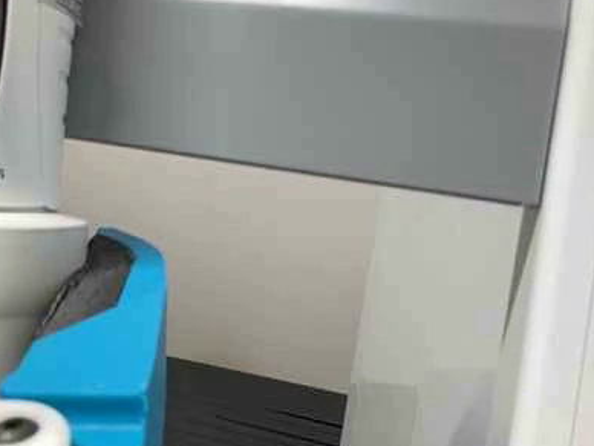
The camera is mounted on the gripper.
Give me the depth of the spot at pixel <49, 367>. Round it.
8 cm, roughly.

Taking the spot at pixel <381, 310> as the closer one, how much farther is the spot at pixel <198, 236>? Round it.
The spot at pixel <198, 236> is 52 cm farther back.

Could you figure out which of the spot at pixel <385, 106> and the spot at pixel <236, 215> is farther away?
The spot at pixel <236, 215>.

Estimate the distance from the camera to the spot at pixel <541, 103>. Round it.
Approximately 15 cm.

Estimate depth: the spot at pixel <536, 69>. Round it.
Estimated at 15 cm.

